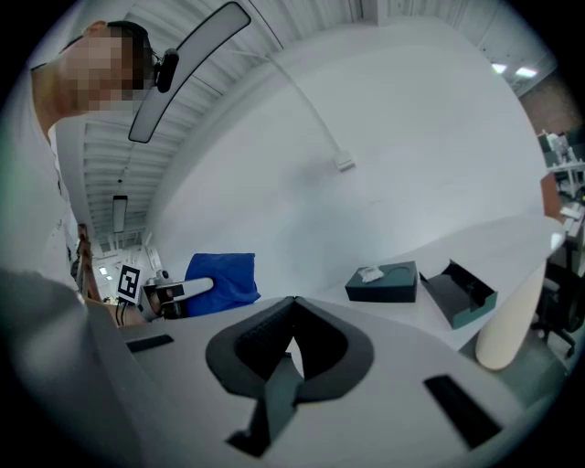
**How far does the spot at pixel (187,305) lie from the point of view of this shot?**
Approximately 196 millimeters.

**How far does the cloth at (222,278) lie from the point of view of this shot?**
Approximately 220 millimeters.

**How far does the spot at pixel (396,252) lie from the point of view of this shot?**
Approximately 627 millimeters.

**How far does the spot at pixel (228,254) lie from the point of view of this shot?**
Approximately 251 millimeters.

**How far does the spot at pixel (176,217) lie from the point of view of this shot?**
Approximately 1335 millimeters.

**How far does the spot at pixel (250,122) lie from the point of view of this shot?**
Approximately 821 millimeters.

